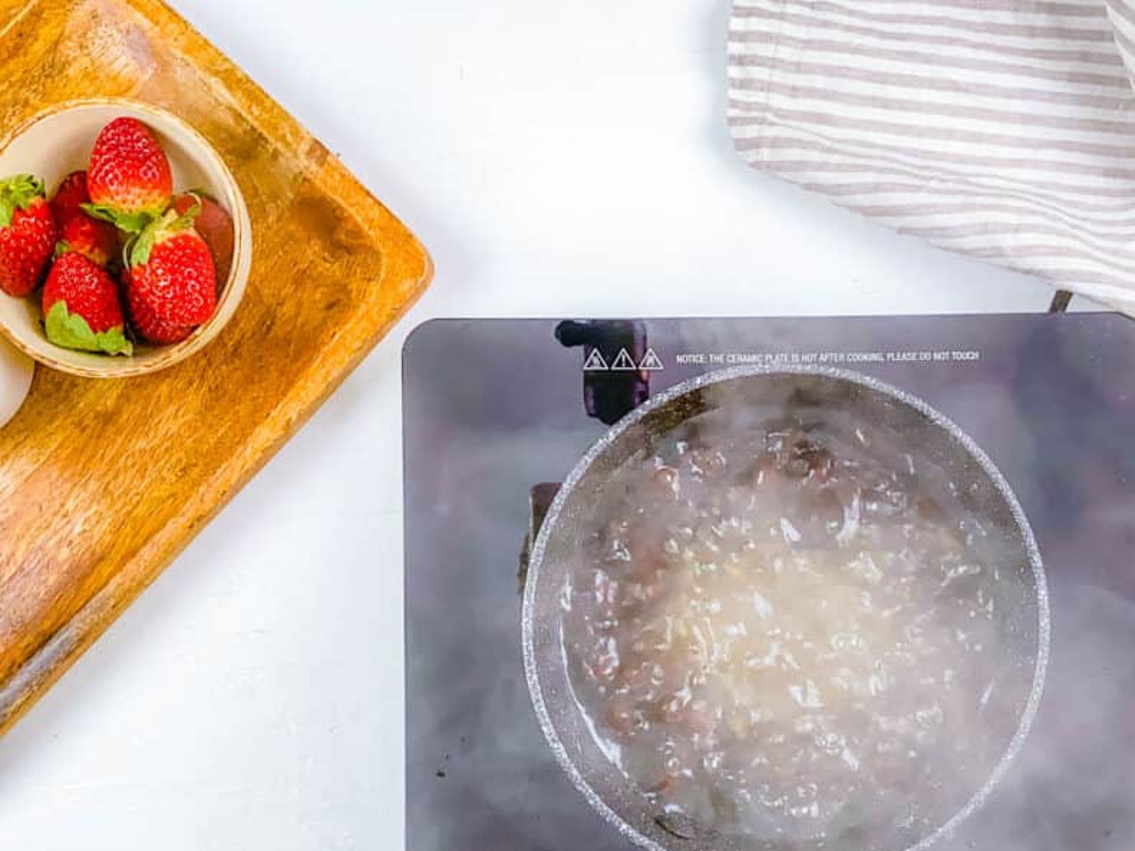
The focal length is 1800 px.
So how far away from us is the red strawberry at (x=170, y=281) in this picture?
It's about 60.1 cm away.
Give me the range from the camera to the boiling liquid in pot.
Depth: 65.4 cm.
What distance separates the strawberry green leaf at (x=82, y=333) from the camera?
It's about 60.4 cm away.
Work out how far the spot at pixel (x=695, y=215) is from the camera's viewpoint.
The spot at pixel (x=695, y=215) sits about 67.4 cm away.
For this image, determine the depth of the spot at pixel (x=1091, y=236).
64.6 cm from the camera.
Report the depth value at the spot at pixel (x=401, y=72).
The camera is 67.1 cm from the spot at pixel (x=401, y=72).
